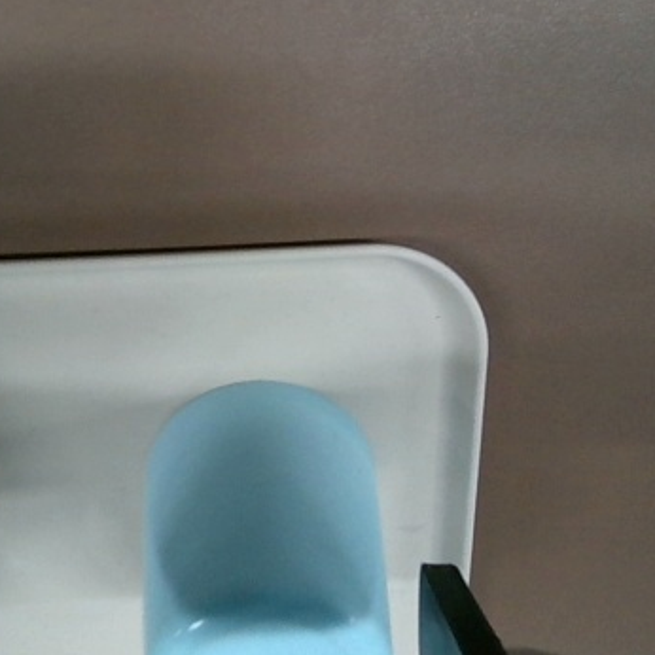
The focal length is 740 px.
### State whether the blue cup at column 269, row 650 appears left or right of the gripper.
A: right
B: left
A

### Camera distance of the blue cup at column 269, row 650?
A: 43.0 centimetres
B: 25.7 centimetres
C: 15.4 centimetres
C

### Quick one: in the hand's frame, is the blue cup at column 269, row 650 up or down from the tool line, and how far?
Down 1.0 centimetres.

